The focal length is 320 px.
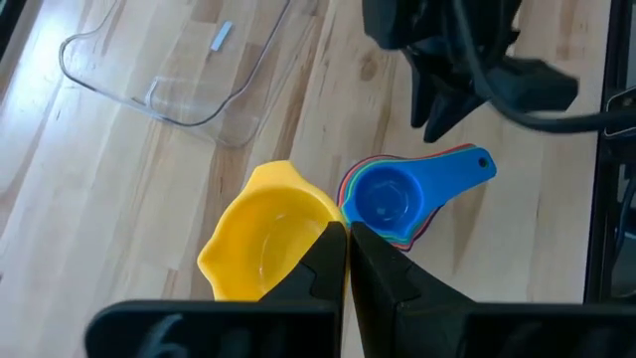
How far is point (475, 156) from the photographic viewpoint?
28.4 centimetres

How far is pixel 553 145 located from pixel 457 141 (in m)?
0.10

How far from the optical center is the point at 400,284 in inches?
2.56

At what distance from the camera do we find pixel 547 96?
186mm

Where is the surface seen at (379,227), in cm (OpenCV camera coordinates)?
(5.0, 3.8, 27.2)

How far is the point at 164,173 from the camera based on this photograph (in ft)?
1.22

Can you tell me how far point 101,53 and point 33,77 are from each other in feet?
0.31

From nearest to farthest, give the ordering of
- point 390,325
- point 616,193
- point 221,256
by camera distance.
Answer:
point 390,325 < point 221,256 < point 616,193

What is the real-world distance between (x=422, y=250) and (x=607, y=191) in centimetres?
19.7

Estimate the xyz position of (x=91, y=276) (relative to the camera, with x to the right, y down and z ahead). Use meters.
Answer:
(-0.255, 0.106, 0.356)

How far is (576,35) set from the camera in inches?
14.11

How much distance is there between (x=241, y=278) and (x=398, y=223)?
6.89 inches

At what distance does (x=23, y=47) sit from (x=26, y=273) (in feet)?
0.96

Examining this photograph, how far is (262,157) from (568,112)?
337mm

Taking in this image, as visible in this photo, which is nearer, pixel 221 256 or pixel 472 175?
pixel 221 256

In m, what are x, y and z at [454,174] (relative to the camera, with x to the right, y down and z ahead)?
(0.116, -0.006, 0.277)

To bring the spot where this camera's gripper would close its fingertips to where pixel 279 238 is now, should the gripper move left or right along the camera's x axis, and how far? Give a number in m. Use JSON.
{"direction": "left", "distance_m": 0.026}

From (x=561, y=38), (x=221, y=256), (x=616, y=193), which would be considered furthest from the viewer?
(x=561, y=38)

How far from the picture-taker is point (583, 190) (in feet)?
1.07

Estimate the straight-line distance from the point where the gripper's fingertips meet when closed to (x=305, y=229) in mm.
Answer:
24

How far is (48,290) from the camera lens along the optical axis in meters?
0.36

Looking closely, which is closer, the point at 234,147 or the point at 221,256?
the point at 221,256

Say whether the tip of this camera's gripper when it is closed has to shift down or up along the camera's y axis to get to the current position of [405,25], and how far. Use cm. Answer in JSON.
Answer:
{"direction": "up", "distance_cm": 11.7}

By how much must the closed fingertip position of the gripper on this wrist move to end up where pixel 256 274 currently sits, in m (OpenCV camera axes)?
(-0.036, 0.019, 0.021)

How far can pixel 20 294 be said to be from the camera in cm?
35.9

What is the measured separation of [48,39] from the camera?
0.42 meters
